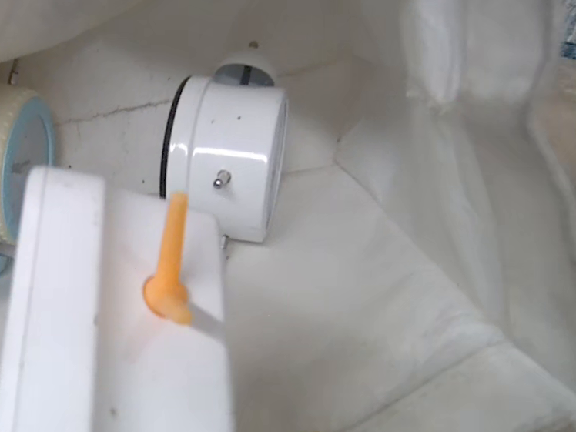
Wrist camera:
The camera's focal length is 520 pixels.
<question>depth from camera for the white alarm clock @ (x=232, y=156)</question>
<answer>Somewhere near 25.8 centimeters.</answer>
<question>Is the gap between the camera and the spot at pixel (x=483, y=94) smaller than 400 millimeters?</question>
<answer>yes</answer>
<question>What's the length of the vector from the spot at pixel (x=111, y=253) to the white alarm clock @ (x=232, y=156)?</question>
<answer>It comes to 17.3 centimeters.</answer>
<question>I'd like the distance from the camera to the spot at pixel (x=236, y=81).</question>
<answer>It's about 30.1 centimeters away.</answer>
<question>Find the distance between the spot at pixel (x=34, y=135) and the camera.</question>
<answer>Roughly 27.3 centimeters.</answer>
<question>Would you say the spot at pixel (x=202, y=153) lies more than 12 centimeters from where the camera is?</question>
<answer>yes</answer>
